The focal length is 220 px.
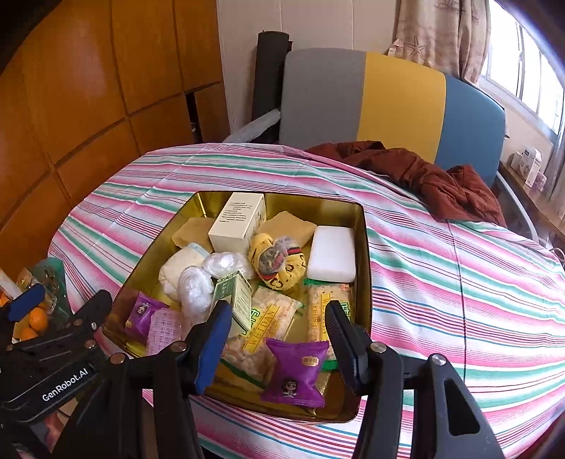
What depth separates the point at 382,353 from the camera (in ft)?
0.22

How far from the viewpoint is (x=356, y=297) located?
0.760ft

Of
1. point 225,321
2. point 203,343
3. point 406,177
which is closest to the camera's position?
point 203,343

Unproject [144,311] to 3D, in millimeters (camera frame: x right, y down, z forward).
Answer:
(-153, 75, 209)

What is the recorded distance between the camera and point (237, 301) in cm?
19.5

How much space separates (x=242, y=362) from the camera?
0.18 metres

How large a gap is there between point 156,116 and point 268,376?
1094 millimetres

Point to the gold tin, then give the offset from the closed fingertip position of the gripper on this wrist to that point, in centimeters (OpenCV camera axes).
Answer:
(364, 255), offset (10.1, -2.6, 11.2)

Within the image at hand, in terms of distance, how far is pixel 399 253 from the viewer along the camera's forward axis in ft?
0.96

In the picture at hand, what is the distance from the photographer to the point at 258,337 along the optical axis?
0.20 m

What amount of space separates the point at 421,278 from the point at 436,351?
110mm

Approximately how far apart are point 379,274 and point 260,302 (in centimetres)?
16.1

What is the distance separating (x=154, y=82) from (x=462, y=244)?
1.23m

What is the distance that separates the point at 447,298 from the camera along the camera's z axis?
0.765 ft

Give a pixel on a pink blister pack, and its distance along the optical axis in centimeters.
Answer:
[164,327], 19.6 centimeters

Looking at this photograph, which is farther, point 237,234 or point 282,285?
point 237,234

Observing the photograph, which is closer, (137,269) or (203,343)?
(203,343)

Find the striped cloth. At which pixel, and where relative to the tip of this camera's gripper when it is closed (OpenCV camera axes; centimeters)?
(459, 282), offset (28.6, 2.1, 11.9)

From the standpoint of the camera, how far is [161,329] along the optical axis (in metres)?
0.19

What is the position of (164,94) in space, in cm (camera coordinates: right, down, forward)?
(-54.0, -73.1, 74.3)
